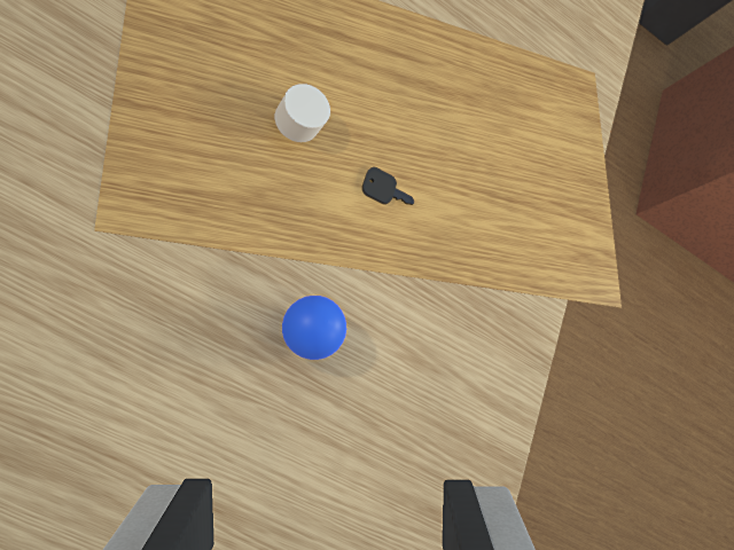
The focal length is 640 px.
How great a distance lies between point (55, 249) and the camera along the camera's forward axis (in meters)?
0.389

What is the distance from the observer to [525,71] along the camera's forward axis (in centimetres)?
60.8

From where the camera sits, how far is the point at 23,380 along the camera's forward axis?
0.363 m

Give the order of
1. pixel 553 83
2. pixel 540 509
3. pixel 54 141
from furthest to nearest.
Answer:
pixel 540 509 > pixel 553 83 > pixel 54 141

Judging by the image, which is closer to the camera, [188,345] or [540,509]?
[188,345]

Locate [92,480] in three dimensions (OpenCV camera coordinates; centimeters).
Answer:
(-15.7, 11.8, 36.4)

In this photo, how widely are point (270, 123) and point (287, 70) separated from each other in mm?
50

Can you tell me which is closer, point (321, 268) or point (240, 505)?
point (240, 505)

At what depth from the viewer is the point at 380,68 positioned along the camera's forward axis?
1.750 feet

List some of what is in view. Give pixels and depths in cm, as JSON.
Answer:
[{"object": "key", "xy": [383, 187], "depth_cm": 49.9}, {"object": "cylinder", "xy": [302, 112], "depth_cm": 46.0}, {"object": "ball", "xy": [314, 327], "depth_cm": 40.3}]

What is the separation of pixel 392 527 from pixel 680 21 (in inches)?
90.97

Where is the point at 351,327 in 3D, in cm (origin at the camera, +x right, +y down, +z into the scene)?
(-1.1, 3.8, 45.9)

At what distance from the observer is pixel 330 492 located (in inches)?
16.58

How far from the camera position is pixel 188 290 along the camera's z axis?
16.39 inches

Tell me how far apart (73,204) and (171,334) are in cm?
10.1

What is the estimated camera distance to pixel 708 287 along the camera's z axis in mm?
2043

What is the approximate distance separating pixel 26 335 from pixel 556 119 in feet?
1.588

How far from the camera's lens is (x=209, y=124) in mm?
454
